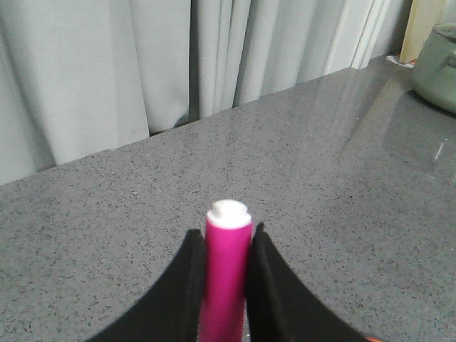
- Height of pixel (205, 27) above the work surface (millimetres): 138
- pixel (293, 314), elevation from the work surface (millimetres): 206
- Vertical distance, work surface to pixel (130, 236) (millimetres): 0
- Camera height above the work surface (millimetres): 265
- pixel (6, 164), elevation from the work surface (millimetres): 20
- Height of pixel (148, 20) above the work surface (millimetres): 150
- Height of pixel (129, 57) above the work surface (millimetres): 119
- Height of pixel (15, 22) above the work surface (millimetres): 160
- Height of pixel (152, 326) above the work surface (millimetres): 204
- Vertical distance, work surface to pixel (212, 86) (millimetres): 44
